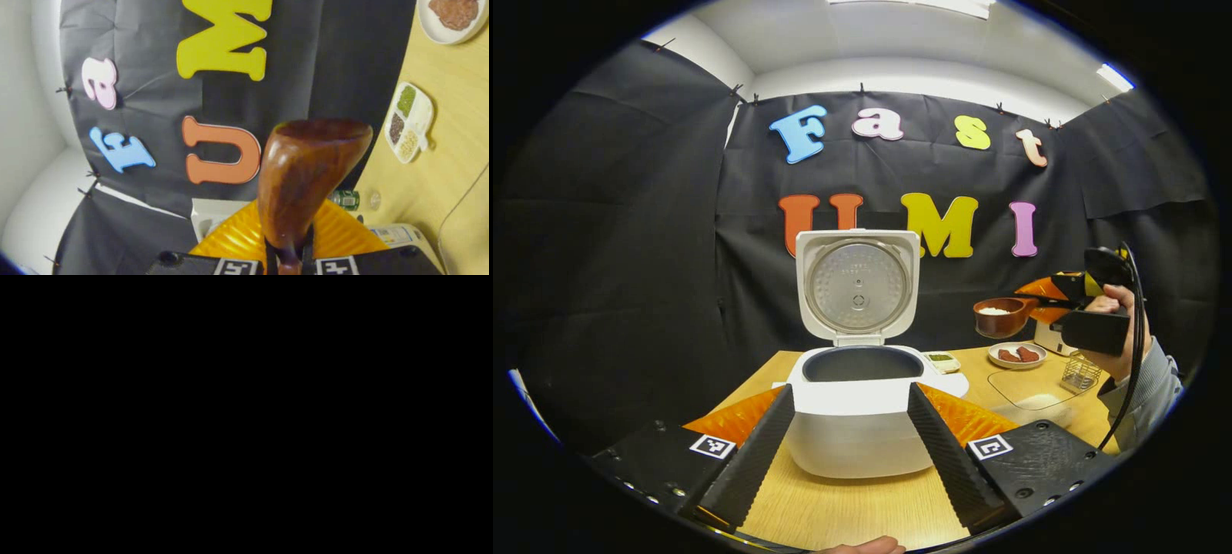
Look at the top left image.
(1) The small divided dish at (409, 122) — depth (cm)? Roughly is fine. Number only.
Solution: 40
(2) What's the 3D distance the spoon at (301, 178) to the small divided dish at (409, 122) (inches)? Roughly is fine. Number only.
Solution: 18
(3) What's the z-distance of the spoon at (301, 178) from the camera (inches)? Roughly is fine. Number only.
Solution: 3
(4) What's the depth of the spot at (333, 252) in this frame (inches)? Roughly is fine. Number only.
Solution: 3
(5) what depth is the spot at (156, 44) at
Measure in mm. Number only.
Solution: 728
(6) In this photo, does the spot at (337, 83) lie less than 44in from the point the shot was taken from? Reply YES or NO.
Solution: YES
